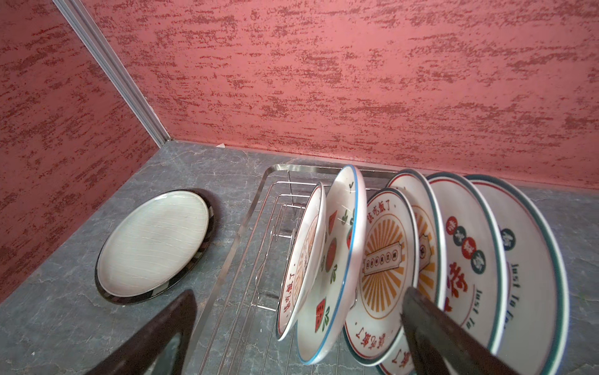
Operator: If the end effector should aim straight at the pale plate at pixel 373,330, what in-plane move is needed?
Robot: 8.4 cm right, 14.5 cm down.
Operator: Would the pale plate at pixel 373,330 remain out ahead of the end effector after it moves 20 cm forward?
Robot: No.
